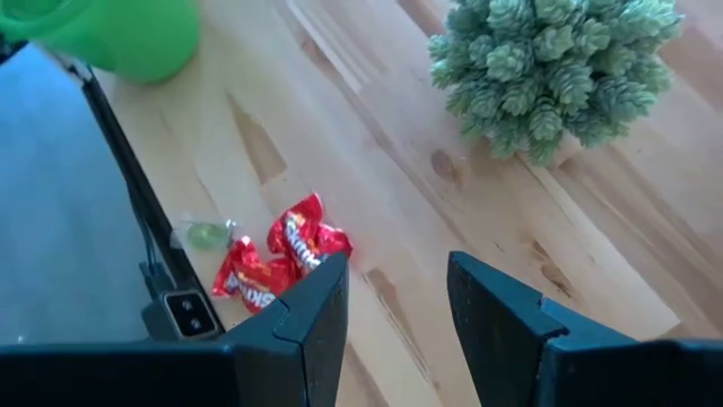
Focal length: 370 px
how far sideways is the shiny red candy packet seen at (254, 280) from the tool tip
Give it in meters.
left by 0.110 metres
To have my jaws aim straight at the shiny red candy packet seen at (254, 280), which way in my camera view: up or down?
down
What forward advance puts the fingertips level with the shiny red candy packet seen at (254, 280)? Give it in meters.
around 0.175 metres
